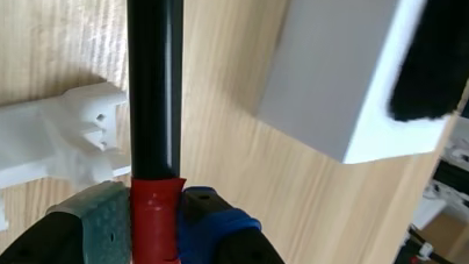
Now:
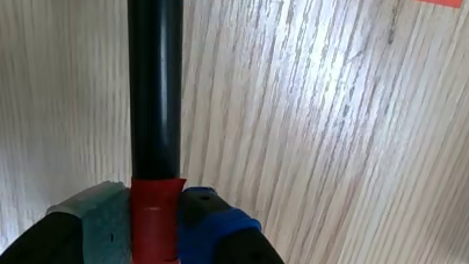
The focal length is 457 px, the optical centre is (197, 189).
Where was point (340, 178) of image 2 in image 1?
hidden
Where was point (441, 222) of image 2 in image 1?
[231, 79]
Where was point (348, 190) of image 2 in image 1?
hidden
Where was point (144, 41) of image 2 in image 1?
on the gripper
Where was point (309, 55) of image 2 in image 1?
out of view
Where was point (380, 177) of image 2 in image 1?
[187, 39]
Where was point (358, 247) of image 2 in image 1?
hidden
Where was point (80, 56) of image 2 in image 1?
out of view
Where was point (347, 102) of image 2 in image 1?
out of view
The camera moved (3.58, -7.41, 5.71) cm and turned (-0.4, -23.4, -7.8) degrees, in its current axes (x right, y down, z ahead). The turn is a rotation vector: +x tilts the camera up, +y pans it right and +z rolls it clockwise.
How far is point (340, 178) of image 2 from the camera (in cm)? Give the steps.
Same point in image 1: hidden, so can't triangulate
Estimated depth: about 17.3 cm
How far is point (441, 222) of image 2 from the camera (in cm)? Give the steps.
Same point in image 1: (231, 79)
Lens distortion: small
Without the rotation = (231, 79) rotated by (0.4, 23.4, 7.8) degrees = (454, 81)
Shift in y = 81 - 222 = -141 px
Pixels from centre = 81 - 189 = -108 px
Depth = (focal length * move down - pixels from centre * move ahead) / shift = (457 * (-7.41) - (-108) * 5.71) / (-141) = (-3386.37 - (-616.68)) / (-141) = -2769.69 / (-141) = 19.6 cm
